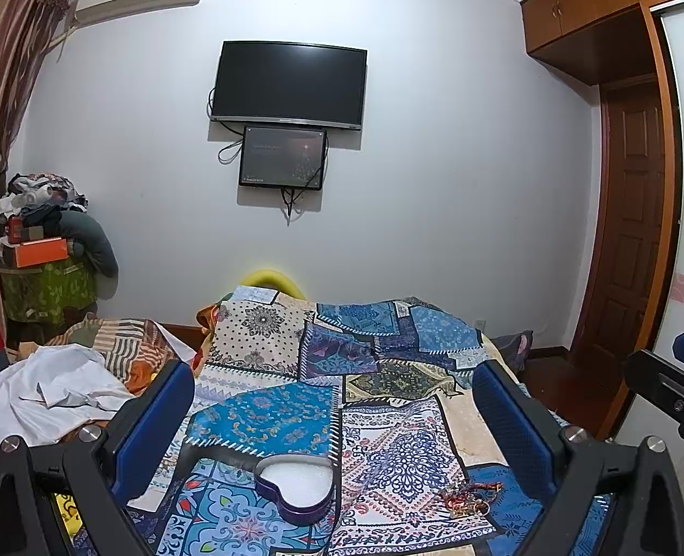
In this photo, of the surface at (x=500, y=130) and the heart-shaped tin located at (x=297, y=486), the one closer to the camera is the heart-shaped tin located at (x=297, y=486).
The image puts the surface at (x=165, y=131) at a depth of 4.7 feet.
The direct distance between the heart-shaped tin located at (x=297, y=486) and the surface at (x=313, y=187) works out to 4.5 feet.
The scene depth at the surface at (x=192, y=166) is 4.9 feet.
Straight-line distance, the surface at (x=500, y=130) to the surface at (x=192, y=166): 5.6 feet.
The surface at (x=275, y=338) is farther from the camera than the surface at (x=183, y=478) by 1.5 feet.
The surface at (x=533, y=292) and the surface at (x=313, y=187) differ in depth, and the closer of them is the surface at (x=313, y=187).
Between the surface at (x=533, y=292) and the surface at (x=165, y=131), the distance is 7.9 feet.
